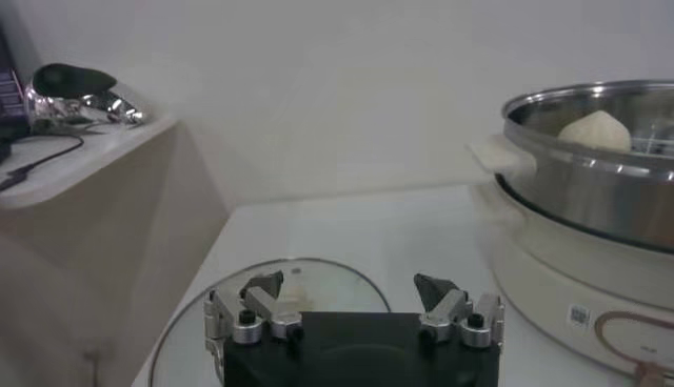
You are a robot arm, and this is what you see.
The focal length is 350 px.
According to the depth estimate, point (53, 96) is 56.6 cm from the camera.
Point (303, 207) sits 69.2 cm from the camera.
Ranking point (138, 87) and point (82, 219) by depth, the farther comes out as point (82, 219).
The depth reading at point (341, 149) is 68.5 cm.
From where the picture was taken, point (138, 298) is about 86.4 cm away.
